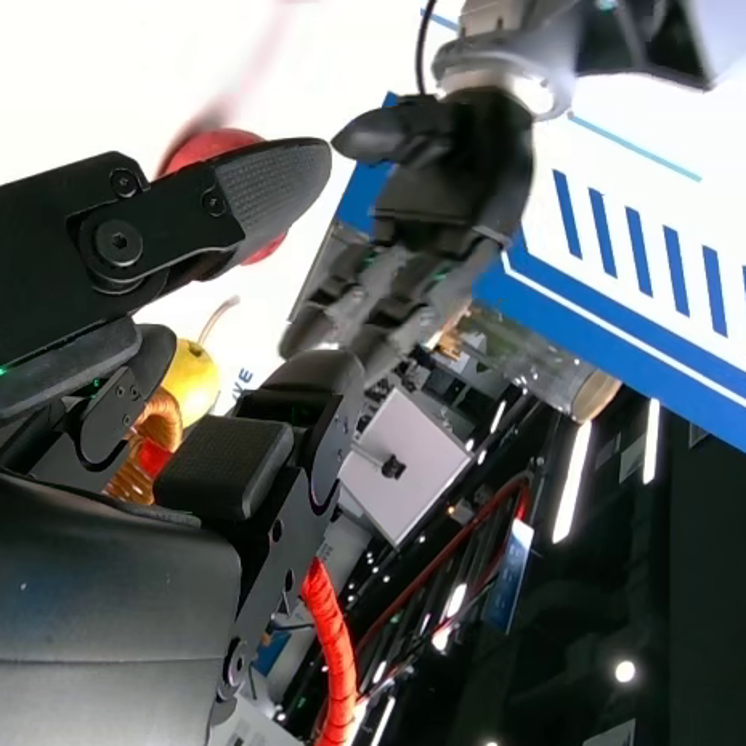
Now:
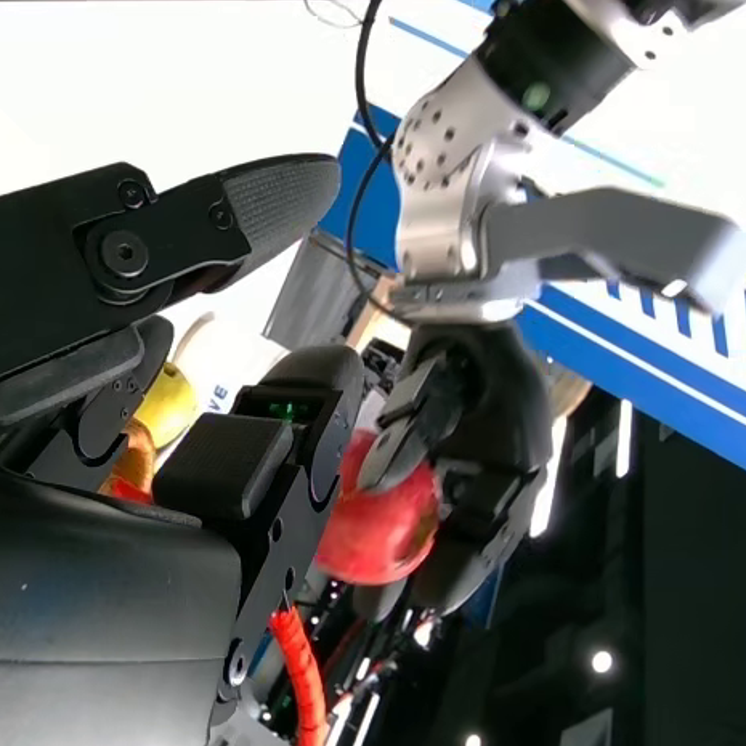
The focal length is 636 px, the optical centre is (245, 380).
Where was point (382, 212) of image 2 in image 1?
hidden
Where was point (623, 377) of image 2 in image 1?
[654, 376]
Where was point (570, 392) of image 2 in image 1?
[598, 392]
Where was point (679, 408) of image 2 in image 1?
[713, 408]
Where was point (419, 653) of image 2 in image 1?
[436, 658]
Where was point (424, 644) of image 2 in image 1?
[441, 648]
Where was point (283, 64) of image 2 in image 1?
[315, 39]
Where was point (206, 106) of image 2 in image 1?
[237, 77]
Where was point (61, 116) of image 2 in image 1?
[93, 74]
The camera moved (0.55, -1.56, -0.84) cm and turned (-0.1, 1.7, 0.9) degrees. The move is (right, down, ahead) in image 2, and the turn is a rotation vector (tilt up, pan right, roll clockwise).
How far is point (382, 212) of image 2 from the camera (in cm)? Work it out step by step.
Match in image 1: hidden, so can't triangulate
Estimated depth ≈ 122.9 cm
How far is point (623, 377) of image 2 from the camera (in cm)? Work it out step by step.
Match in image 1: (654, 376)
Lens distortion: small
Corrected for the turn = (654, 376) rotated by (0.1, -1.7, -0.9) degrees = (628, 369)
Shift in y = 369 - 377 = -8 px, too small to triangulate
Estimated depth ≈ 118.6 cm
